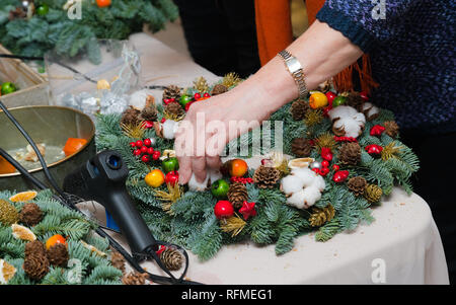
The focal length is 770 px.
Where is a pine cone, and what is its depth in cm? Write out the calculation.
Position in the image: (267, 176)
Endpoints: (253, 178), (280, 175)
Size in the image = √((280 - 253)² + (178 - 175)²) = 27 px
Actual size ≈ 3.4 cm
Depth = focal length · actual size / size in the image = 770 · 3.4 / 27 = 97.0 cm
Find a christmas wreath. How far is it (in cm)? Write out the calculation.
Position in the image: (273, 189)
Endpoints: (99, 147), (415, 165)
Size in the image = √((415 - 99)² + (165 - 147)²) = 317 px
Actual size ≈ 42.2 cm
Depth = focal length · actual size / size in the image = 770 · 42.2 / 317 = 102.5 cm
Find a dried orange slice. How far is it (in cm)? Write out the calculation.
Position in the image: (23, 197)
Endpoints: (9, 200), (36, 193)
Size in the image = √((36 - 9)² + (200 - 193)²) = 28 px
Actual size ≈ 3.7 cm
Depth = focal length · actual size / size in the image = 770 · 3.7 / 28 = 101.8 cm
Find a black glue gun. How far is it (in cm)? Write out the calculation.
Position in the image: (112, 198)
Endpoints: (87, 161), (150, 251)
Size in the image = √((150 - 87)² + (251 - 161)²) = 110 px
Actual size ≈ 14.0 cm
Depth = focal length · actual size / size in the image = 770 · 14.0 / 110 = 98.0 cm
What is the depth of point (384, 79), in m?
1.141
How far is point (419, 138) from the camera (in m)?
1.177
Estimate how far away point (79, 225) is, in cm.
95.9
